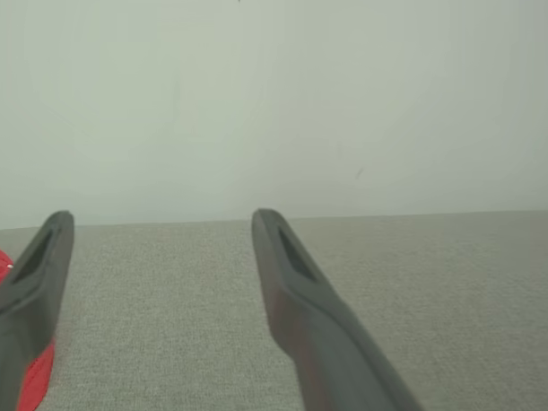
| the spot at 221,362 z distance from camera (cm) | 28 |
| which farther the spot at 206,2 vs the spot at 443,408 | spot at 206,2 |
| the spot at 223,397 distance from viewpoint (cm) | 26 |
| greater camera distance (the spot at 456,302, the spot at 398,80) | spot at 398,80 |
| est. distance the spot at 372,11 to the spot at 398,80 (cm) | 10 |
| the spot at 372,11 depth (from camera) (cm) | 62 |
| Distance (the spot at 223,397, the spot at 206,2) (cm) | 49 |
